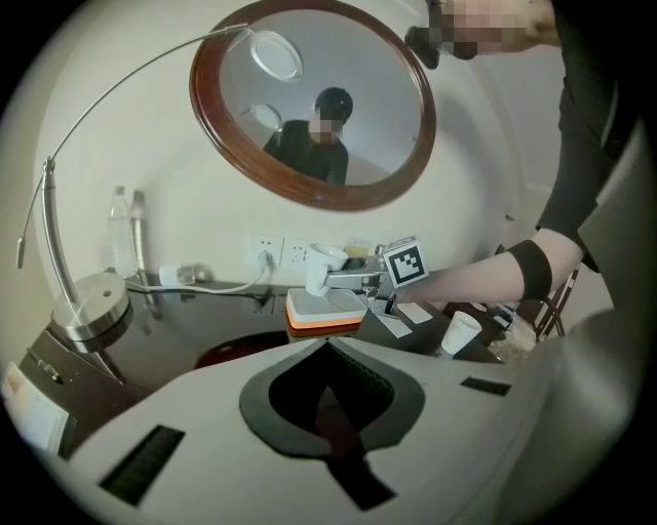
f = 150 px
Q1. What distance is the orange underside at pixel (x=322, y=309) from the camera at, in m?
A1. Approximately 0.331 m.

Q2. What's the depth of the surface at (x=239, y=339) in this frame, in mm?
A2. Its depth is about 243 mm.

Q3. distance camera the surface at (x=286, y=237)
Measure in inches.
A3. 16.2 in, roughly.

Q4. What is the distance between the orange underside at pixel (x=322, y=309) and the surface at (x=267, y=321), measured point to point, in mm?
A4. Looks like 122 mm.

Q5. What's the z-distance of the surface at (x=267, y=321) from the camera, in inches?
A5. 12.1 in from the camera.

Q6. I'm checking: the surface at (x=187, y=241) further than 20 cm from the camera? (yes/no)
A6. Yes

